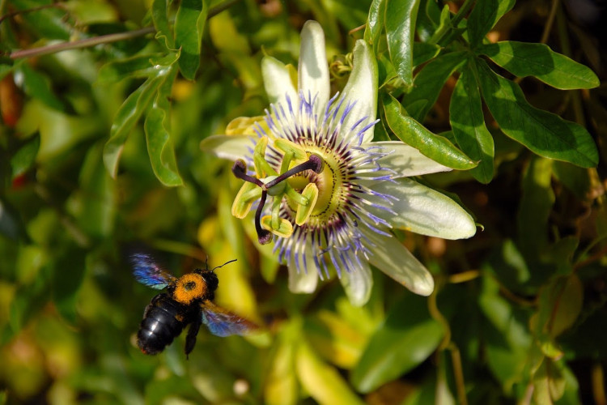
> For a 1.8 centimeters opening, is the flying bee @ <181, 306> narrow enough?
No
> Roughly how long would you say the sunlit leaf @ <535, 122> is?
Around 3.9 centimeters
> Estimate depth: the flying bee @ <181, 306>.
Around 27.2 centimeters
